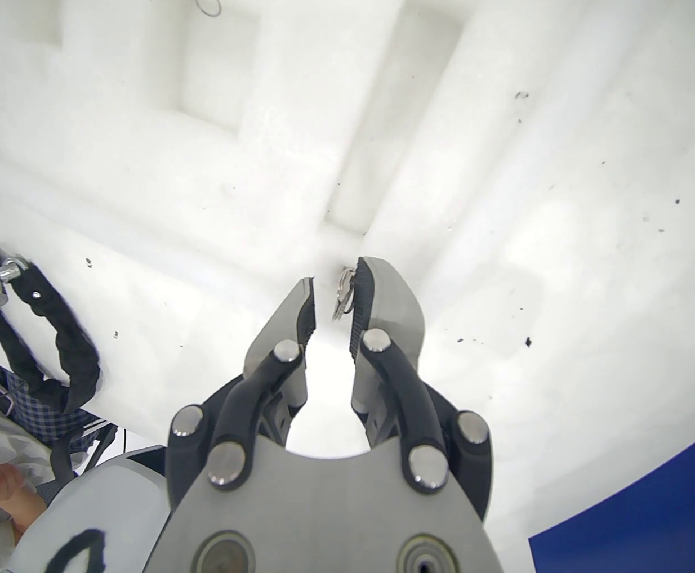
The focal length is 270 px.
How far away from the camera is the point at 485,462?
2.66 inches

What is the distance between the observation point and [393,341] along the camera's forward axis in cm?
8.4

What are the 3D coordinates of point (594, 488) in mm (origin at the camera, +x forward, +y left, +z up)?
(249, -244, -200)

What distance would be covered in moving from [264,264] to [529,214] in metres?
0.15

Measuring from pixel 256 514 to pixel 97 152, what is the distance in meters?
0.19

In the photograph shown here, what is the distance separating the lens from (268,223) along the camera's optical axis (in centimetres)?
13.8

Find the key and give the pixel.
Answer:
[342, 299]

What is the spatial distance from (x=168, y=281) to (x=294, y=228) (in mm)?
141

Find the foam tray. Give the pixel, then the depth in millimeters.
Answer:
[155, 179], 136 millimeters

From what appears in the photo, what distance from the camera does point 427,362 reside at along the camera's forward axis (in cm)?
20.5

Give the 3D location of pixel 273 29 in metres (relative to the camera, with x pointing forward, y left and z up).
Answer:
(0.096, 0.029, 0.100)

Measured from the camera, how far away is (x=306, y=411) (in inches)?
10.43

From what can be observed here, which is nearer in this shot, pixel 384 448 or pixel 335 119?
pixel 384 448

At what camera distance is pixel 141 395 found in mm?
308

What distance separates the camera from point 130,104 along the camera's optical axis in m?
0.12

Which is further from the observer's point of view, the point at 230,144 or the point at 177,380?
the point at 177,380

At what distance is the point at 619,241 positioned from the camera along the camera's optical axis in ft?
0.46

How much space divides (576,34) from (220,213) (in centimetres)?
16.6
